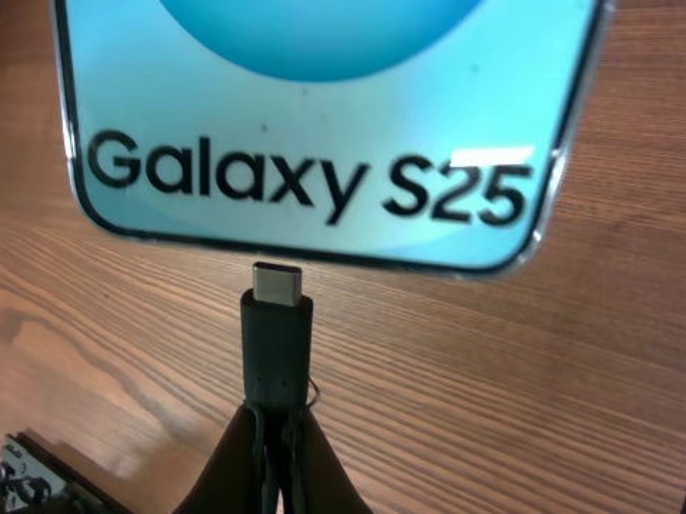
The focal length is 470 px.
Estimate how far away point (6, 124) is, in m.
0.68
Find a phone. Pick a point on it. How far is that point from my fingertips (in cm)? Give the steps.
Where the fingertips would meet: pixel (274, 426), depth ≈ 9.5 cm
Phone: pixel (339, 130), depth ≈ 6.1 cm
Forward = object depth − fingertip depth = 6.1 − 9.5 = -3.4 cm
Right of the fingertips ≈ 0.9 cm
Down from the fingertips ≈ -5.1 cm
Distance = √(forward² + right² + down²) = √((-3.4)² + 0.9² + (-5.1)²) = 6.2 cm
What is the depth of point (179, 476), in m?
0.42
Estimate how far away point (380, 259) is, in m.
0.07
